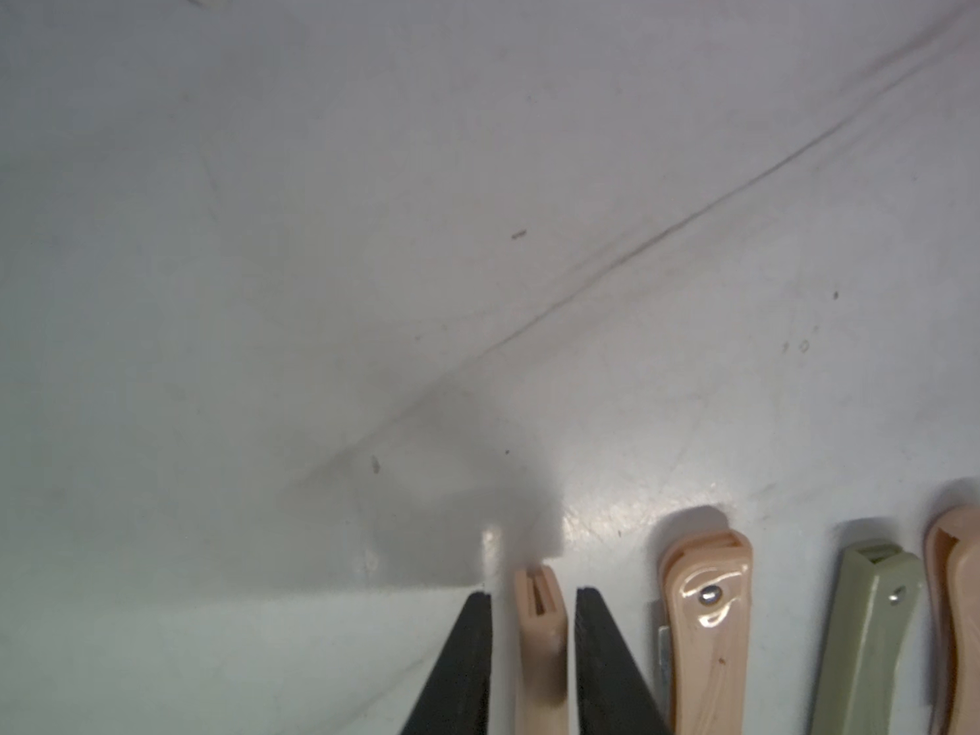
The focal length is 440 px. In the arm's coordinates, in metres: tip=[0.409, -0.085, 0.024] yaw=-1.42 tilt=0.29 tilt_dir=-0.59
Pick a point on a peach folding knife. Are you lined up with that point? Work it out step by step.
Peach folding knife: at (539, 644)
Where the gripper would land: (509, 579)
Offset right in the picture ≈ 0.001 m
Offset up in the picture ≈ 0.006 m (as if seen from straight overhead; perspective puts the point's pixel below the landing spot)
Picture right, in the arm's axes = (cos(yaw), sin(yaw)) = (cos(-1.42), sin(-1.42)) = (0.150, -0.989)
Picture up, in the arm's axes = (-sin(yaw), cos(yaw)) = (0.989, 0.150)
Move = offset right × picture right + offset up × picture up = 0.001 × (0.150, -0.989) + 0.006 × (0.989, 0.150) = (0.006, 0.000) m
Target = tip + move = (0.409, -0.085) + (0.006, 0.000) = (0.415, -0.085) m
Length of the move = √(0.006² + 0.000²) = 0.006 m
Lined up (within 0.02 m)? 0.006 < 0.02, so yes
